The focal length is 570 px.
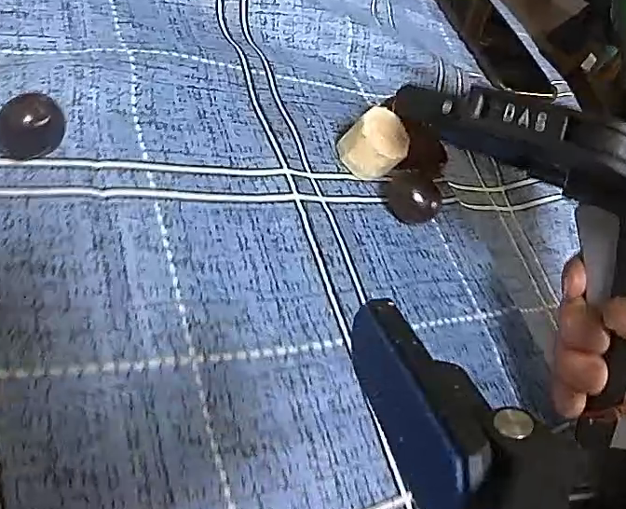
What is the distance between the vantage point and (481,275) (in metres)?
0.306

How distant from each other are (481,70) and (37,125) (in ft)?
1.327

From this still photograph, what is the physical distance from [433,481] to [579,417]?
0.191 metres

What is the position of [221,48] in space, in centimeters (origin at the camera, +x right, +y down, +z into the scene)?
(-4.8, -11.3, 29.8)

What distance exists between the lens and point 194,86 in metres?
0.272

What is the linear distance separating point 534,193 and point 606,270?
14.4 centimetres

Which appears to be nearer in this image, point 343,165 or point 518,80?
point 343,165

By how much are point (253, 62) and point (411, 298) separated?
0.154 m

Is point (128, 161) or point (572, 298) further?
point (572, 298)

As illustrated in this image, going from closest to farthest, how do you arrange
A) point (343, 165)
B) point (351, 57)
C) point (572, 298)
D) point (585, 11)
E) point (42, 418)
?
point (42, 418)
point (572, 298)
point (343, 165)
point (351, 57)
point (585, 11)

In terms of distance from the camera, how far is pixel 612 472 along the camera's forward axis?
75 millimetres

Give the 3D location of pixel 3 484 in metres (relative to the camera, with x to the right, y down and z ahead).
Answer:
(-0.082, 0.070, 0.137)

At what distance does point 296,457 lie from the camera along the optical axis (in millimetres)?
194

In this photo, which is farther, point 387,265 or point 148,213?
point 387,265

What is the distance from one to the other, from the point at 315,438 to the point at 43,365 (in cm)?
9.8

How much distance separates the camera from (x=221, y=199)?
240 mm

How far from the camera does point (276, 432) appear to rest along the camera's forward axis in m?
0.195

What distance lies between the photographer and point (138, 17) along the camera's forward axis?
27.8cm

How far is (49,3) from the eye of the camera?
24.9 centimetres

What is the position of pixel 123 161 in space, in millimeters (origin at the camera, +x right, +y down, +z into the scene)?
(-77, -37, 223)

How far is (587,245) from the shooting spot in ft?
0.804

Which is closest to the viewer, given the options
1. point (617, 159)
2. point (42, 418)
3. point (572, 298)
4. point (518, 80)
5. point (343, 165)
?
point (42, 418)

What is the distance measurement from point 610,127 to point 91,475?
0.719 feet
